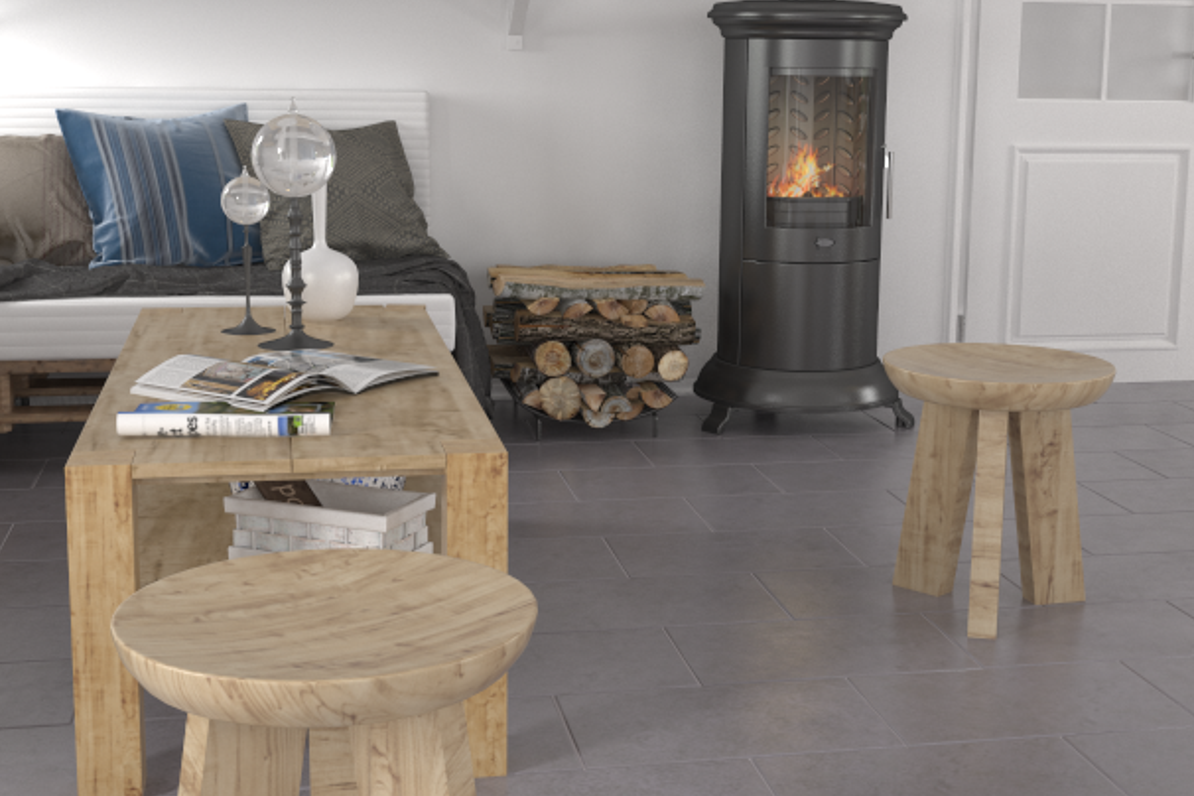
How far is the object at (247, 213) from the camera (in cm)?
344.9
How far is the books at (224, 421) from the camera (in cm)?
263.3
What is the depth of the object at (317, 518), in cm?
268.7
